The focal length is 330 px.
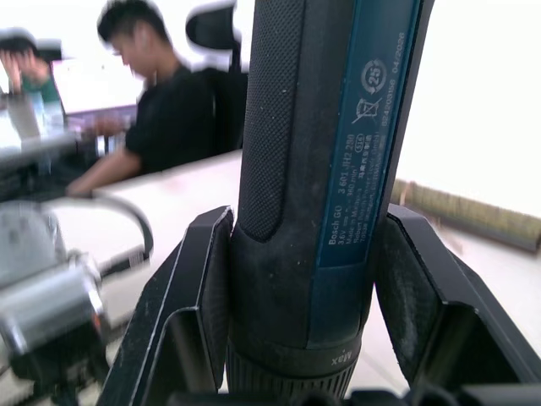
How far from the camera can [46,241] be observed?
7.75 inches

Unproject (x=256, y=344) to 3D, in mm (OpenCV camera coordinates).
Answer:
(-3, 35, 81)

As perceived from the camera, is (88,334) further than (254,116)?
Yes

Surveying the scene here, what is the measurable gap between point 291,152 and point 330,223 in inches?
0.65

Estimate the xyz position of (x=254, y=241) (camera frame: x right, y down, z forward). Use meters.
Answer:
(-0.004, 0.009, 0.074)

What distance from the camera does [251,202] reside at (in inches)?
2.91

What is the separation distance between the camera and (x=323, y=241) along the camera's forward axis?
0.069 meters

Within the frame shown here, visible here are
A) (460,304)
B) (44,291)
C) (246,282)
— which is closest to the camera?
(460,304)

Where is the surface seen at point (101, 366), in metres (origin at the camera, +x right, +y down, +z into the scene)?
(-0.098, 0.096, 0.189)

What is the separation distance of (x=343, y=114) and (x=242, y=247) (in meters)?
0.038

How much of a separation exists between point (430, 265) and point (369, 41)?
43mm

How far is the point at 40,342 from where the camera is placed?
0.533 feet

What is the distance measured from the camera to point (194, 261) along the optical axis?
0.067m

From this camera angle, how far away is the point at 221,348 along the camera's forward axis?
0.072 metres

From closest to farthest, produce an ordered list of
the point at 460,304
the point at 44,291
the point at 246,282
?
the point at 460,304 < the point at 246,282 < the point at 44,291

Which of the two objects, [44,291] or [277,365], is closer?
[277,365]

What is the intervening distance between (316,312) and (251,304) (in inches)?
0.61

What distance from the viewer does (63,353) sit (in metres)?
0.171

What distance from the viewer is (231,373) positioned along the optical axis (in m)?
0.093

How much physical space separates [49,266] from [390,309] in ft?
0.637

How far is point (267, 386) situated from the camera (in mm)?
83

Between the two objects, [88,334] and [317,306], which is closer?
[317,306]
